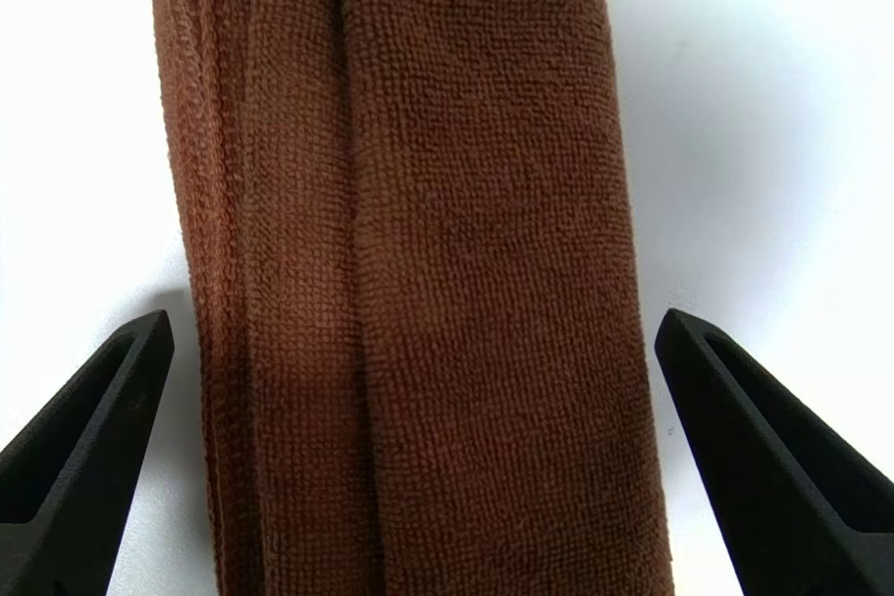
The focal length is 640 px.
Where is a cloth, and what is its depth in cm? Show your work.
Pixel: (431, 393)
Edge pixels: (202, 373), (640, 323)
Apparent size = sqrt((640 - 202)^2 + (373 - 323)^2) = 441 px
Actual size: about 7.9 cm
Distance = focal length * actual size / apparent size = 640 * 7.9 / 441 = 11.5 cm
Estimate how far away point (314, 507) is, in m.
0.108
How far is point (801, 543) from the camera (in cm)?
8.3
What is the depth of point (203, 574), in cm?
14.5
